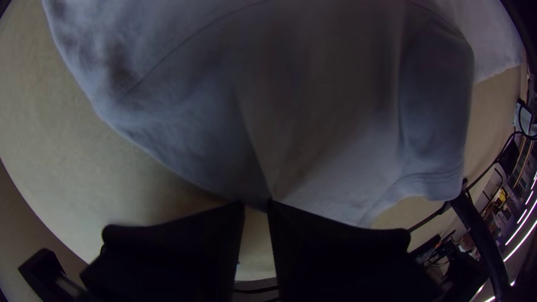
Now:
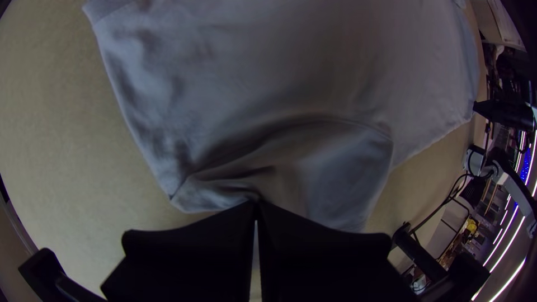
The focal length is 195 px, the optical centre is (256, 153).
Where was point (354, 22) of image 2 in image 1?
out of view
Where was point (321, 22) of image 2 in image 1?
out of view
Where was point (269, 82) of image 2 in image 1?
out of view
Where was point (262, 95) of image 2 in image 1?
out of view
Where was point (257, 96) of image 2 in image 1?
out of view
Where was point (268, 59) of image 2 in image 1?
out of view
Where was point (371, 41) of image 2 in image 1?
out of view
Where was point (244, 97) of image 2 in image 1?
out of view
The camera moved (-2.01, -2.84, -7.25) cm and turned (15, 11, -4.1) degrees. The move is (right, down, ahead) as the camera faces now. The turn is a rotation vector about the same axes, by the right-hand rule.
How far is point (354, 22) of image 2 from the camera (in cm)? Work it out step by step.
Match in image 1: out of view, so can't triangulate
Estimated depth ≈ 11.8 cm
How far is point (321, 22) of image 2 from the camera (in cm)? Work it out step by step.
Match in image 1: out of view, so can't triangulate
Estimated depth ≈ 11.3 cm
